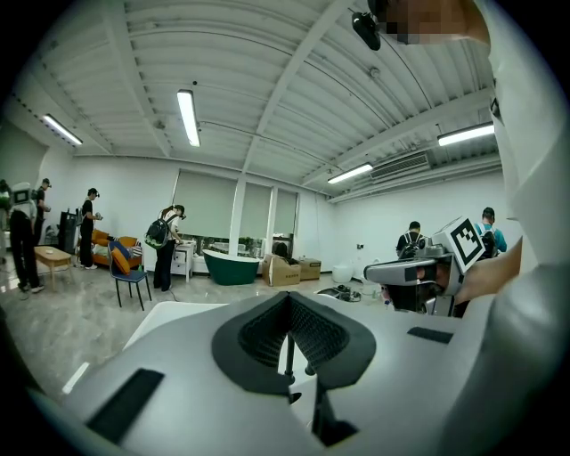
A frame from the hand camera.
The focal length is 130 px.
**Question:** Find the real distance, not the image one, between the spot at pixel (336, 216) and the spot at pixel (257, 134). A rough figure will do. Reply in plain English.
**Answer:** Roughly 3.5 metres.

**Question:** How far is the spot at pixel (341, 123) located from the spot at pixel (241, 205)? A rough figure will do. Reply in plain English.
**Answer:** About 2.8 metres.

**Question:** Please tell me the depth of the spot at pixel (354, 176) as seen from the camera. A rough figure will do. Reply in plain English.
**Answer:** Around 3.1 metres.

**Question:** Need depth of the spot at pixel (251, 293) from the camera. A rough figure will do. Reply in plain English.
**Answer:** Somewhere near 2.3 metres.

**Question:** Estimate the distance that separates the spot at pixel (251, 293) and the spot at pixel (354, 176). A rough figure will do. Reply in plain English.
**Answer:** Straight line: 3.6 metres.

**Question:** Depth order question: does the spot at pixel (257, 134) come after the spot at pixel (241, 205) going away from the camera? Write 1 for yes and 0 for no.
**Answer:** 0

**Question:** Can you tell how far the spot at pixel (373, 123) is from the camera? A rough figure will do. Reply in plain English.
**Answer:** About 1.5 metres from the camera.

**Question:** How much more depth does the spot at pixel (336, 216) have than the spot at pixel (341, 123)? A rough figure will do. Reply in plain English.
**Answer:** 2.8 metres behind.

